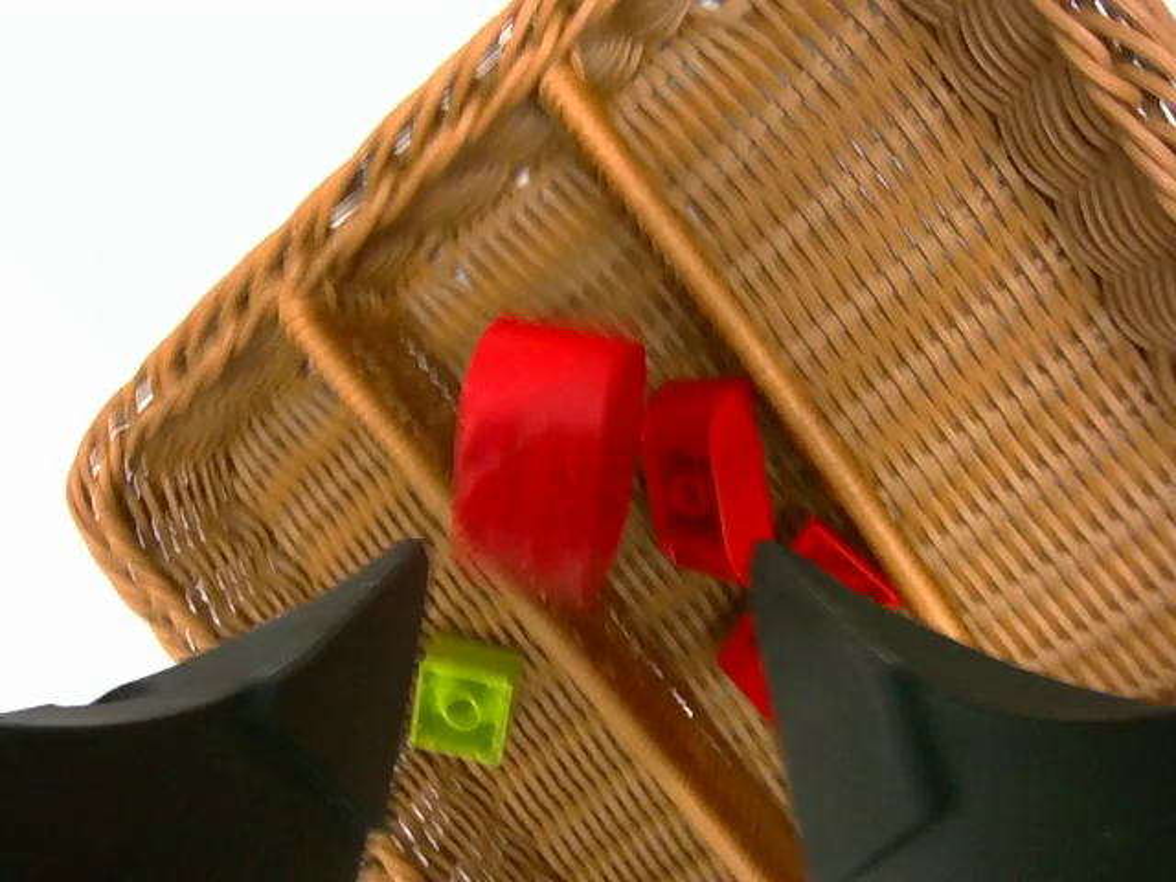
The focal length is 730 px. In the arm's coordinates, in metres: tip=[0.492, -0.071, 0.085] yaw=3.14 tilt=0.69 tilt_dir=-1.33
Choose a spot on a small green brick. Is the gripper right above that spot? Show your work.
Small green brick: pixel (467, 680)
Where the gripper would land: (639, 473)
Error right in the image ≈ -0.056 m
Error up in the image ≈ -0.071 m
Image right, in the arm's axes = (cos(yaw), sin(yaw)) = (cos(3.14), sin(3.14)) = (-1.000, 0.002)
Image up, in the arm's axes = (-sin(yaw), cos(yaw)) = (-0.002, -1.000)
Move = error right × image right + error up × image up = -0.056 × (-1.000, 0.002) + (-0.071) × (-0.002, -1.000) = (0.056, 0.071) m
Target = tip + move = (0.492, -0.071) + (0.056, 0.071) = (0.548, 0.000) m
Distance to move = √(0.056² + 0.071²) = 0.090 m
Lined up (within 0.02 m)? 0.090 ≥ 0.02, so no
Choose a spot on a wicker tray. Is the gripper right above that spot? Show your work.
Wicker tray: pixel (892, 210)
Where the gripper would land: (639, 473)
Error right in the image ≈ 0.071 m
Error up in the image ≈ 0.078 m
Image right, in the arm's axes = (cos(yaw), sin(yaw)) = (cos(3.14), sin(3.14)) = (-1.000, 0.002)
Image up, in the arm's axes = (-sin(yaw), cos(yaw)) = (-0.002, -1.000)
Move = error right × image right + error up × image up = 0.071 × (-1.000, 0.002) + 0.078 × (-0.002, -1.000) = (-0.071, -0.078) m
Target = tip + move = (0.492, -0.071) + (-0.071, -0.078) = (0.421, -0.149) m
Distance to move = √((-0.071)² + (-0.078)²) = 0.105 m
Lined up (within 0.02 m)? 0.105 ≥ 0.02, so no
